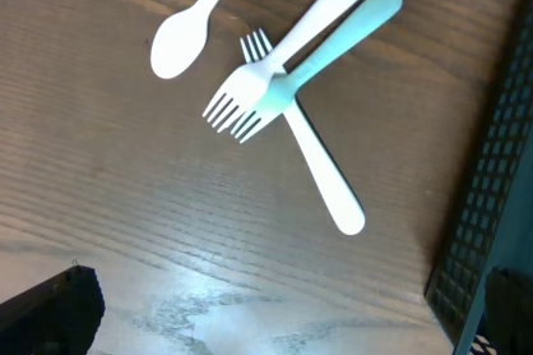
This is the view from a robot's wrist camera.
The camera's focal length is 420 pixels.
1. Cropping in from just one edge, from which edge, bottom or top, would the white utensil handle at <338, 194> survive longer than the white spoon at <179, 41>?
top
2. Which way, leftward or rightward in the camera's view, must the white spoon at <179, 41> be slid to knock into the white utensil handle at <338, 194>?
rightward
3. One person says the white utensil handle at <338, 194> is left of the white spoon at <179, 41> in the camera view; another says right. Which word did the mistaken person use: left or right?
left
